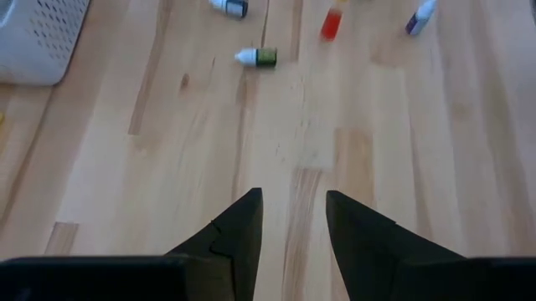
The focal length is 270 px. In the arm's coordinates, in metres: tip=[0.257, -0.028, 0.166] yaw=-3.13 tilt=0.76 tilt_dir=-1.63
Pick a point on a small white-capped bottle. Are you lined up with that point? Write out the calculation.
Small white-capped bottle: at (421, 17)
Going straight down, the gripper lands at: (269, 239)
Error right in the picture ≈ 0.177 m
Error up in the picture ≈ 0.249 m
Picture right, in the arm's axes = (cos(yaw), sin(yaw)) = (cos(-3.13), sin(-3.13)) = (-1.000, -0.012)
Picture up, in the arm's axes = (-sin(yaw), cos(yaw)) = (0.012, -1.000)
Move = error right × picture right + error up × picture up = 0.177 × (-1.000, -0.012) + 0.249 × (0.012, -1.000) = (-0.174, -0.251) m
Target = tip + move = (0.257, -0.028) + (-0.174, -0.251) = (0.083, -0.279) m
Length of the move = √((-0.174)² + (-0.251)²) = 0.305 m
Lined up (within 0.02 m)? 0.305 ≥ 0.02, so no
